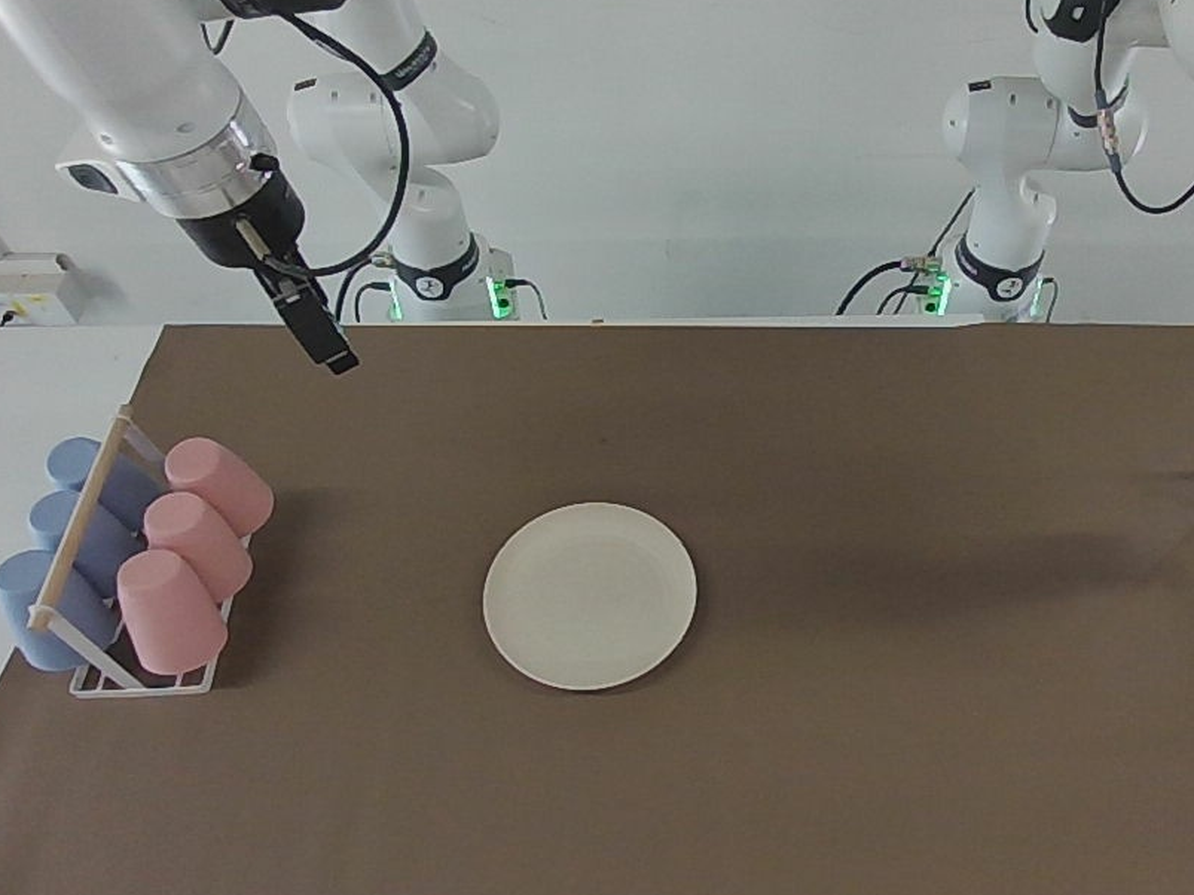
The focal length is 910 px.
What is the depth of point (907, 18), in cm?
155.0
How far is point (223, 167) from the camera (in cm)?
54.8
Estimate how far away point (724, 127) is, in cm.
170.2
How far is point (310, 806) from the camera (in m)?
0.862
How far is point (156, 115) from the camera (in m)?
0.509
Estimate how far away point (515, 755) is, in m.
0.896
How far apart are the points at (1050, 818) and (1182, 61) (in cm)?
66.1
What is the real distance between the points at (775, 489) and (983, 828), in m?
0.435
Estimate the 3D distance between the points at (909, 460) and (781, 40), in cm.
87.7
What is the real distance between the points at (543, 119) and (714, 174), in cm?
33.7
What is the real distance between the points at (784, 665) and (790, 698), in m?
0.036
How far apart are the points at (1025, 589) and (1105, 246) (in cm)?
124.3
